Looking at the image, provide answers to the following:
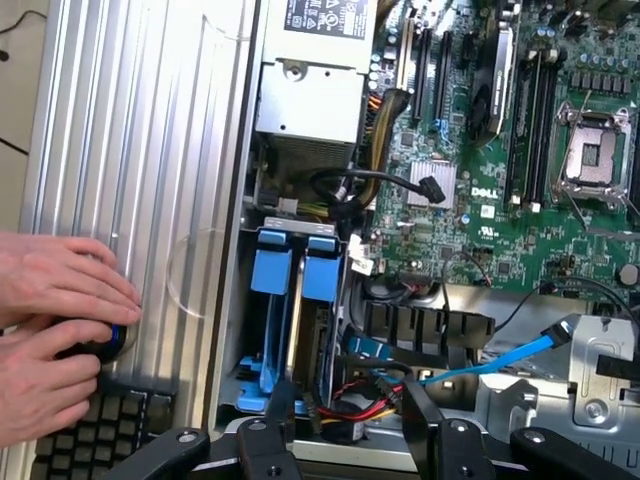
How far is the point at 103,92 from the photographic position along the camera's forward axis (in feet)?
1.363

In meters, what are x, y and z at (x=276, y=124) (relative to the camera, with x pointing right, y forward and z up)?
(-0.026, 0.243, 0.074)

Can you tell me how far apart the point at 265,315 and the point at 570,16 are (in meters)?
0.416

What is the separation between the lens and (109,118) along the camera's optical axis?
0.419m

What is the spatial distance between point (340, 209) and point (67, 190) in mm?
299

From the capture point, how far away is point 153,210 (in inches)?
16.31

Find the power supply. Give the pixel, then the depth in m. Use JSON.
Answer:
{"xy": [305, 100], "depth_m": 0.243}

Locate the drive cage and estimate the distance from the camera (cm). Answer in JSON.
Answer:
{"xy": [298, 228], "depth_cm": 25.0}

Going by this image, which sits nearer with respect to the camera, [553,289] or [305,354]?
[305,354]

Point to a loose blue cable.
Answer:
(500,365)

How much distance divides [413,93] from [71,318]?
1.263ft

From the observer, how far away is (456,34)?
1.289ft

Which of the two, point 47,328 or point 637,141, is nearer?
point 47,328

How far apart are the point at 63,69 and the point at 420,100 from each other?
1.235 ft

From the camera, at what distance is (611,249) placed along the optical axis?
39.1cm

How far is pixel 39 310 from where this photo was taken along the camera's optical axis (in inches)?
13.29

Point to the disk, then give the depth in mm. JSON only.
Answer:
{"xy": [273, 271], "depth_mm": 250}

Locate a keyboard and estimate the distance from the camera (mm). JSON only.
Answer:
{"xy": [100, 430], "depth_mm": 376}

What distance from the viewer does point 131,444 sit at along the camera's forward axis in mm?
376

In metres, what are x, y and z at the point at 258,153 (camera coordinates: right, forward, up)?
(-0.041, 0.267, 0.062)

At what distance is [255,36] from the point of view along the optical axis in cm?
24.0
